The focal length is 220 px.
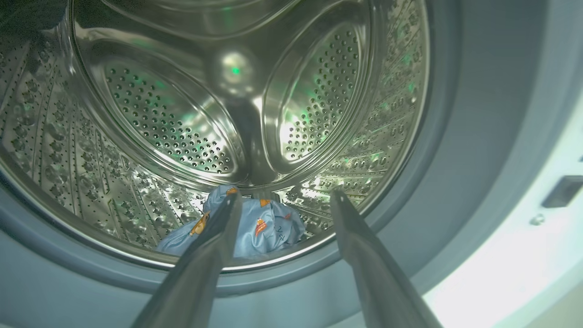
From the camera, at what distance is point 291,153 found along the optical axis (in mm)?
484

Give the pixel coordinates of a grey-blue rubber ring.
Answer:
[456, 136]

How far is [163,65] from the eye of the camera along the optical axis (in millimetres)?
361

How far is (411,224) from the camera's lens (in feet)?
0.514

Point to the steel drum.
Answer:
(159, 118)

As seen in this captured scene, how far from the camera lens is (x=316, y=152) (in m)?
0.491

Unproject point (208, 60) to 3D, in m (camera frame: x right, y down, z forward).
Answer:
(-0.130, -0.158, 0.359)

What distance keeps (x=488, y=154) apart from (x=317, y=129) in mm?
355

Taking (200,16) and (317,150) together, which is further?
(317,150)

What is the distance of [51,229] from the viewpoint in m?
0.160

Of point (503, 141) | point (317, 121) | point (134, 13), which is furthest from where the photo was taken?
point (317, 121)

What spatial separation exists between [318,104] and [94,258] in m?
0.378

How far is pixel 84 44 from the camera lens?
0.316 metres

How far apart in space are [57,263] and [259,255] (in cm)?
16.5

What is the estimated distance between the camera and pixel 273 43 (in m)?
0.351

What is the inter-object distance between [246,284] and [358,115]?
0.331m

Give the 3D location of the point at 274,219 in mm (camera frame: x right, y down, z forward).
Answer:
(-20, 76, 282)

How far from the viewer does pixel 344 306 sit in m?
0.172

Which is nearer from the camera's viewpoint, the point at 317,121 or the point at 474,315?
the point at 474,315

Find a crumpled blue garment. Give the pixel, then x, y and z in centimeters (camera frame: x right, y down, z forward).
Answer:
[268,225], at (-2.6, 8.1, 27.6)
